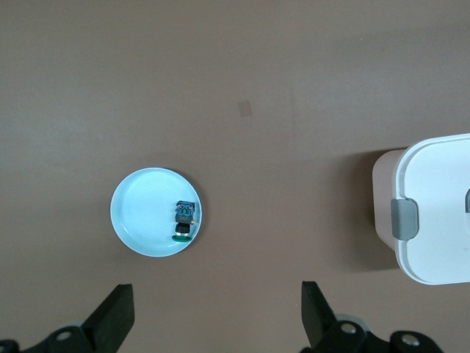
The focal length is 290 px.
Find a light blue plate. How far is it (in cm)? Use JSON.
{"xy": [145, 198], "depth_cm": 58.8}
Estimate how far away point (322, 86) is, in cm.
56.6
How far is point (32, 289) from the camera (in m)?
0.614
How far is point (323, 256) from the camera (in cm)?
60.6
